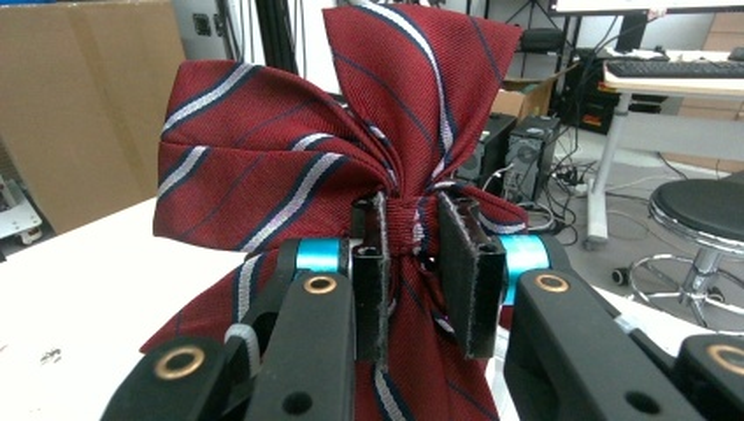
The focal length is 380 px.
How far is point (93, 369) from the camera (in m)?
0.33
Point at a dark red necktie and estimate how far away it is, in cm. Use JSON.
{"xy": [274, 155], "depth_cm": 11.2}
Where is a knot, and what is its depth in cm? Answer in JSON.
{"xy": [411, 211], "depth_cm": 11.0}
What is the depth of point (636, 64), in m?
1.20
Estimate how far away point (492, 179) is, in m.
1.64
